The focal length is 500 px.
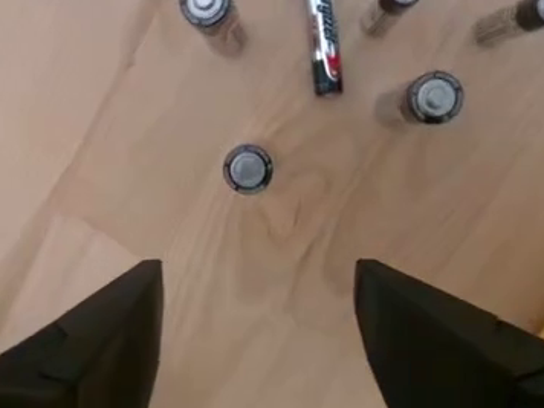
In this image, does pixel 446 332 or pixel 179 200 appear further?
pixel 179 200

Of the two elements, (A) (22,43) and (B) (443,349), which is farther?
(A) (22,43)

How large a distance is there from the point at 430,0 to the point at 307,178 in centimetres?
7.3

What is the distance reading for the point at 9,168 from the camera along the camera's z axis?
0.183 m

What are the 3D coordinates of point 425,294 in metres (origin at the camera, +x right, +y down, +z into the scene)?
(0.027, 0.016, 0.092)

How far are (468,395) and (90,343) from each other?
0.052m

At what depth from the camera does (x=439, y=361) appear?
7.7cm

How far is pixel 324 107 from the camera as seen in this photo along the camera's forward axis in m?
0.180

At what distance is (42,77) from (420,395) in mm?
167

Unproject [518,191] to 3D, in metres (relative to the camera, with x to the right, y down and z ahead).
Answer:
(0.087, -0.004, 0.185)

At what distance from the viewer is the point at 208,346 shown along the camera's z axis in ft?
0.634

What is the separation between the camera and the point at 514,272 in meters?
0.189

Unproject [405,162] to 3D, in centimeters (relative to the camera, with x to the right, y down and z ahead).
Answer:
(4.7, -1.5, 18.3)

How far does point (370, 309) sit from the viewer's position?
9.9 cm

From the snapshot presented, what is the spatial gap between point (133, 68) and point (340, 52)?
0.074 m

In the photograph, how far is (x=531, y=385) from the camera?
6.2 centimetres

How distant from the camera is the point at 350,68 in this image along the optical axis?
0.586 feet

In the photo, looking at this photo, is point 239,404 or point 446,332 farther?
point 239,404

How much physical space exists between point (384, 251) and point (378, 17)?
82 millimetres

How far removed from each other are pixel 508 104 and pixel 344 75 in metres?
0.057

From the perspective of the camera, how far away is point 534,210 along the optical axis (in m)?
0.186
